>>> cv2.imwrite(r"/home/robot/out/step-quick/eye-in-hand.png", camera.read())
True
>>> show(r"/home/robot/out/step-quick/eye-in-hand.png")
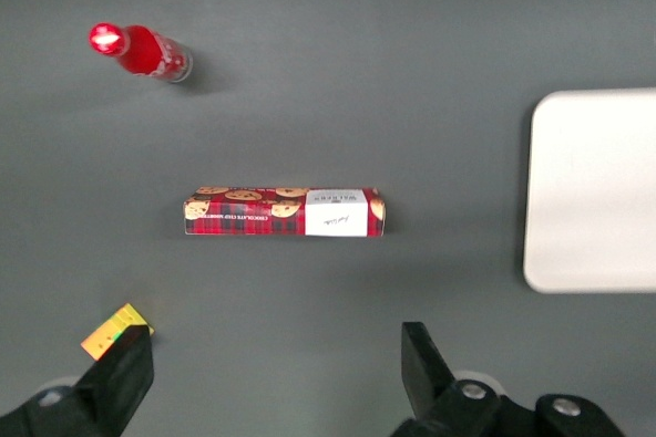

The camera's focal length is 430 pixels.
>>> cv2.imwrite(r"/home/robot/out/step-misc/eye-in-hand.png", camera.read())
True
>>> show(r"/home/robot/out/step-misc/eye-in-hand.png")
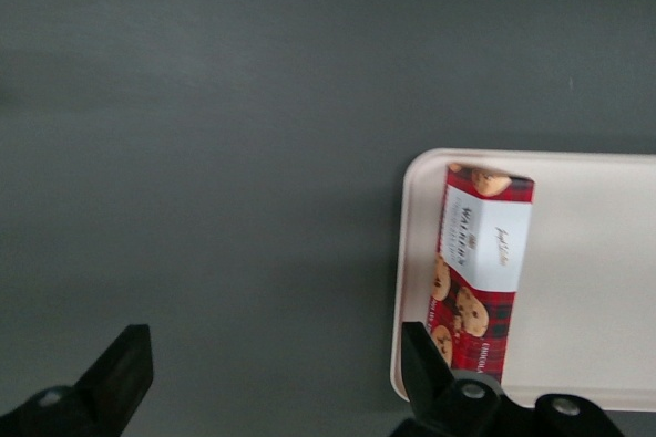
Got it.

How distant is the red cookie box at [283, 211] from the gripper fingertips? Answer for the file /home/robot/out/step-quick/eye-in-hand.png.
I'd put it at 32.9 cm.
